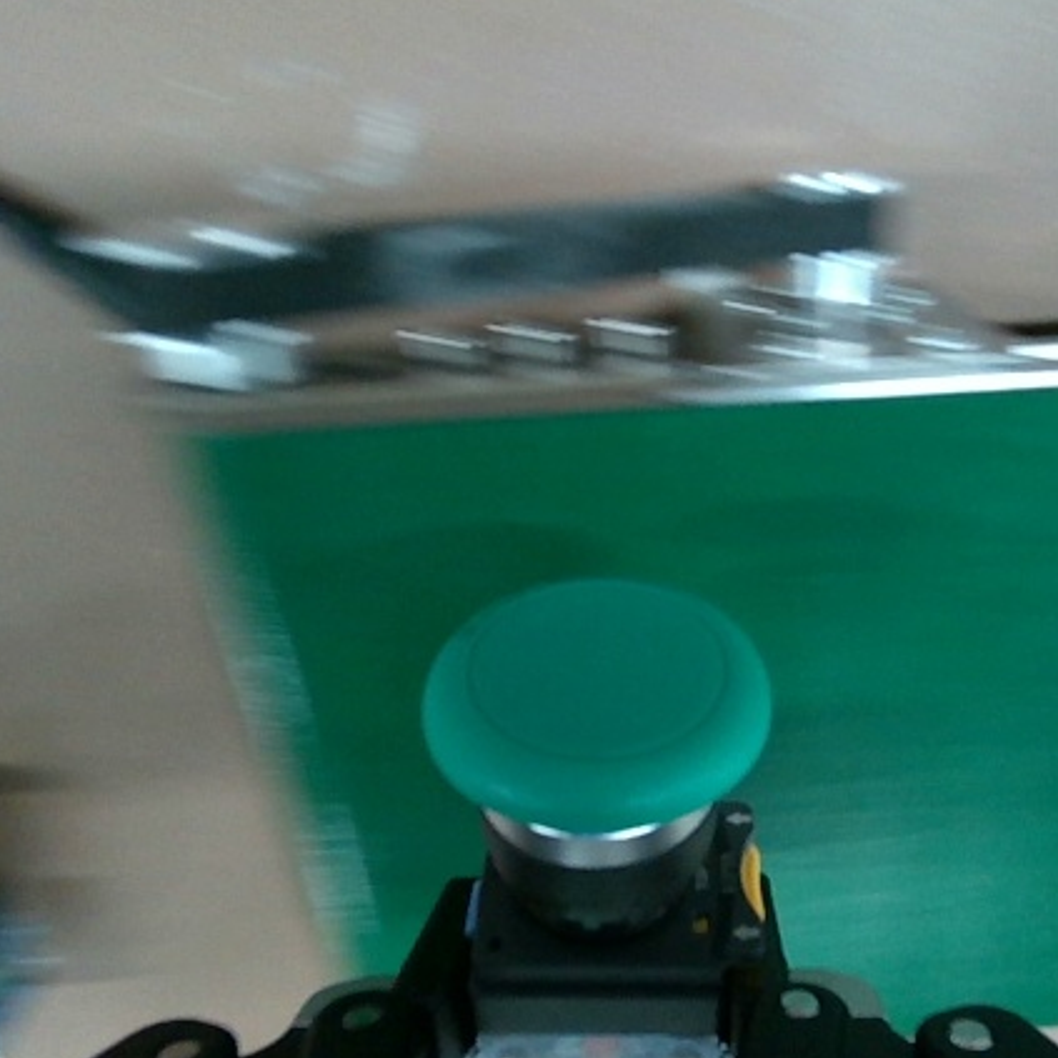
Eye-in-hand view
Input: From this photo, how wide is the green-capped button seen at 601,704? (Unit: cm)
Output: Roughly 4.0 centimetres.
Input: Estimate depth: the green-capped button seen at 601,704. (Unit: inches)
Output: Roughly 4.3 inches.
